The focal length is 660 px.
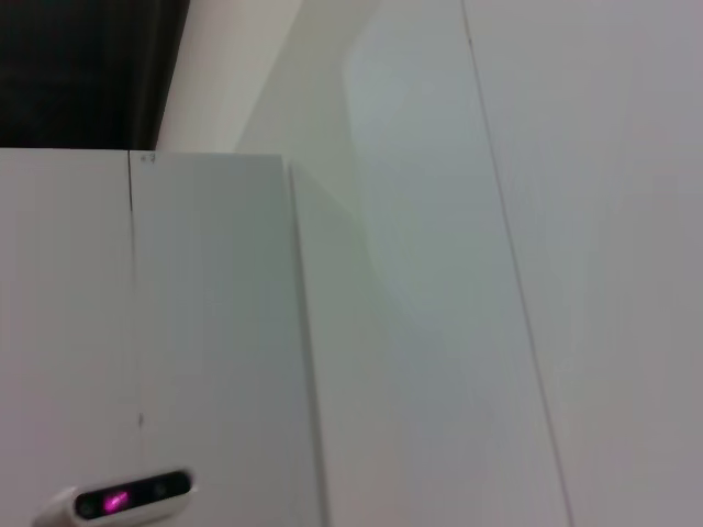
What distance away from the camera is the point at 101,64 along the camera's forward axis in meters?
3.048

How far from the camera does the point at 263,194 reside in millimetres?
1411

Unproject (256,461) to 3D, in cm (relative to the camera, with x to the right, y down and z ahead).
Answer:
(-18.8, 36.0, 122.5)

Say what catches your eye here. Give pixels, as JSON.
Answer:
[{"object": "small sensor bar", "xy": [133, 500]}]

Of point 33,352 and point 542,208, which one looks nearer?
point 542,208

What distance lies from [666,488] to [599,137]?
0.316 meters

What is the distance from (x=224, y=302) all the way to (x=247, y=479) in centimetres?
33.6

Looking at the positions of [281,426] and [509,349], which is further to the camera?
[281,426]

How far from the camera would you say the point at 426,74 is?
900 mm

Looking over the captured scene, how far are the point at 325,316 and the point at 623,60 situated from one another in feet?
2.514

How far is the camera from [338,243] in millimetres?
1185

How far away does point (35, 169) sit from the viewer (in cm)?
129.3

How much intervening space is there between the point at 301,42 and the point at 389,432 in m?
0.789

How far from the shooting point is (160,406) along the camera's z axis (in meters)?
1.213

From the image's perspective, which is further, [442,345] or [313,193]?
[313,193]

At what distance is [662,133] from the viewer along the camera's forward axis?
1.851 ft

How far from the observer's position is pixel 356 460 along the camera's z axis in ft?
3.712

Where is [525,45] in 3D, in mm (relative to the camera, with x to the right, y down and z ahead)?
(178, -236, 717)
